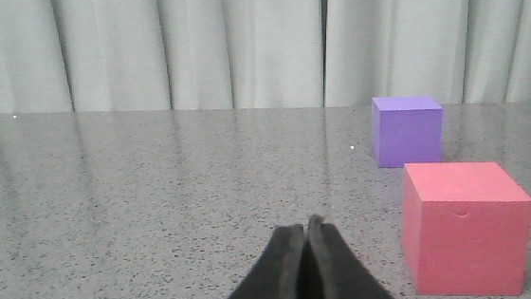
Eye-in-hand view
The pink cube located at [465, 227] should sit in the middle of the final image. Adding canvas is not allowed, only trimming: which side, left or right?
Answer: Left
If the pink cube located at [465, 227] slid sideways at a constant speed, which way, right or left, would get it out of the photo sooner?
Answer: Right
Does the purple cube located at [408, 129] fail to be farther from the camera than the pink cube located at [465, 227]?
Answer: No
